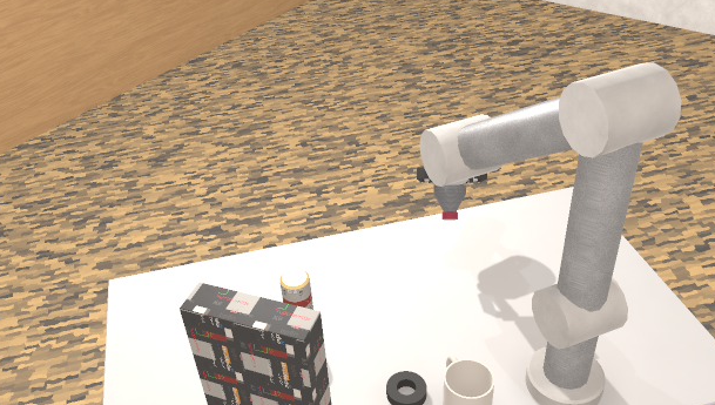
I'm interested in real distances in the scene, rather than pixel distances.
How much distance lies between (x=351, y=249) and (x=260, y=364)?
531mm

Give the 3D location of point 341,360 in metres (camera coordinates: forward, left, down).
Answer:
(1.245, 0.030, 0.283)

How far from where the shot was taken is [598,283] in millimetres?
995

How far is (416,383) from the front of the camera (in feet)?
3.858

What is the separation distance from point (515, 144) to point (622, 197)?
156 mm

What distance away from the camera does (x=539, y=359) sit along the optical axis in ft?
3.886

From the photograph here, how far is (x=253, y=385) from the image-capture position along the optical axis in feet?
3.362

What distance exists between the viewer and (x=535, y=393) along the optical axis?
3.771 feet

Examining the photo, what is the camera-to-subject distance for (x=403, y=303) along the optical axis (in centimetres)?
135.1

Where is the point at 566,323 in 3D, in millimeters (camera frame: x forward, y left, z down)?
(1019, -298, 174)

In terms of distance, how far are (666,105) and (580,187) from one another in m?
0.146

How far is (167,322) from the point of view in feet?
4.393

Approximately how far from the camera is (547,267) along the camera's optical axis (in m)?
1.413

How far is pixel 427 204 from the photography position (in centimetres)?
287.8

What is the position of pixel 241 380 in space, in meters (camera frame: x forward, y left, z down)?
(1.029, 0.173, 0.266)
